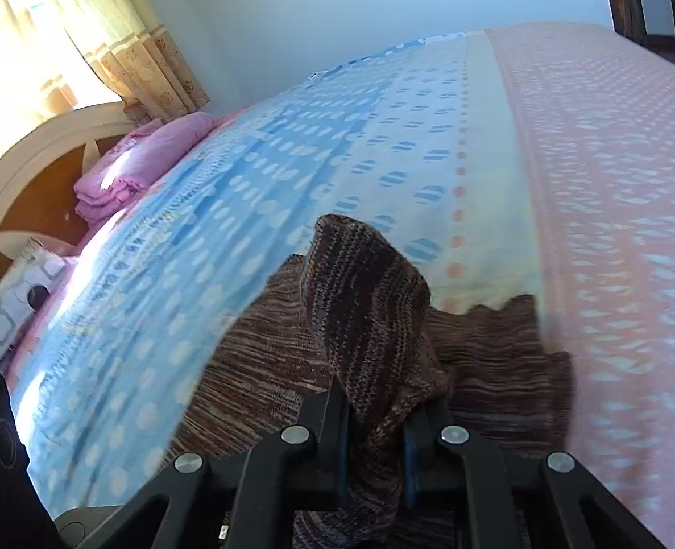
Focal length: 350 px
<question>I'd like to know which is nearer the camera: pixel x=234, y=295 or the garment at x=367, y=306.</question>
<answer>The garment at x=367, y=306</answer>
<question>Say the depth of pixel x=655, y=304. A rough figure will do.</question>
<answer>6 inches</answer>
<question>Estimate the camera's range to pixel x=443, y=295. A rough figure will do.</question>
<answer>9 inches</answer>
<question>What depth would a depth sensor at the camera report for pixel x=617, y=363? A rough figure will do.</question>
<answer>5 inches</answer>
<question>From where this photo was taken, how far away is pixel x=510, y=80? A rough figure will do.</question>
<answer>18 inches</answer>
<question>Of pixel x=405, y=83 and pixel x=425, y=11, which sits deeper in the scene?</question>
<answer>Pixel x=425, y=11</answer>
